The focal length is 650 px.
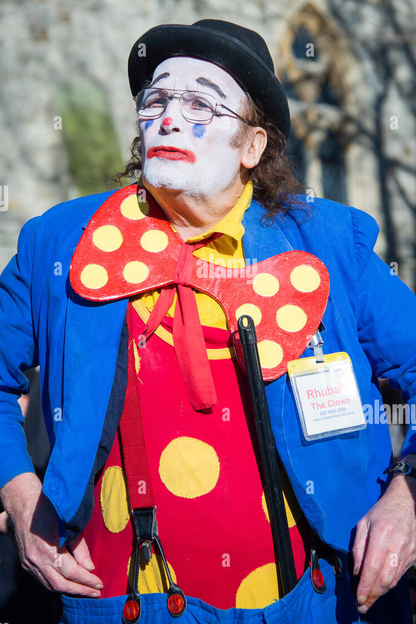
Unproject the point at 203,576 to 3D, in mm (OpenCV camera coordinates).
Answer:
(-11, 697, 1744)

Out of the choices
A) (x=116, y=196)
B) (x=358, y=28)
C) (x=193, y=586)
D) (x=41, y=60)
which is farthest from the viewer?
(x=358, y=28)

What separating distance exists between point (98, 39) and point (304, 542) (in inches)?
253

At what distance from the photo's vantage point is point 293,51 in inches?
338

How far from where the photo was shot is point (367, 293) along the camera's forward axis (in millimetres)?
1969

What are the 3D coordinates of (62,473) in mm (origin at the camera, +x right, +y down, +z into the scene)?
(-362, 403, 1654)

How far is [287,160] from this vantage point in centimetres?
241

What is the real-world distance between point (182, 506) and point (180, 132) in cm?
109

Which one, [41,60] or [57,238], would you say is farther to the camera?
[41,60]

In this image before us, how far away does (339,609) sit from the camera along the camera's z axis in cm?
176

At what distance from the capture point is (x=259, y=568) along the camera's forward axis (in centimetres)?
175

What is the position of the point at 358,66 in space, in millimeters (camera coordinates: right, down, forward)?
(2073, -3376, 8845)

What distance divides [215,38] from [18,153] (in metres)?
4.94

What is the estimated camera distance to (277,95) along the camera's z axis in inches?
88.2

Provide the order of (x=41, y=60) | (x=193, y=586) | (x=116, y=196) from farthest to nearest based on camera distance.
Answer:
(x=41, y=60), (x=116, y=196), (x=193, y=586)

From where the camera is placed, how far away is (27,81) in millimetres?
6608

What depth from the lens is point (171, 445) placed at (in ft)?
5.85

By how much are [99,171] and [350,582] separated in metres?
5.81

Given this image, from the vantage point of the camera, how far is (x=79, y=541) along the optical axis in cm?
178

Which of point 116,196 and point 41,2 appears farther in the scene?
point 41,2

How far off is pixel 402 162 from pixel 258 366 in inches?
325

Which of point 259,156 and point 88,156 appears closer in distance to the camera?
point 259,156

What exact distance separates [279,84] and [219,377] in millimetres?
1080
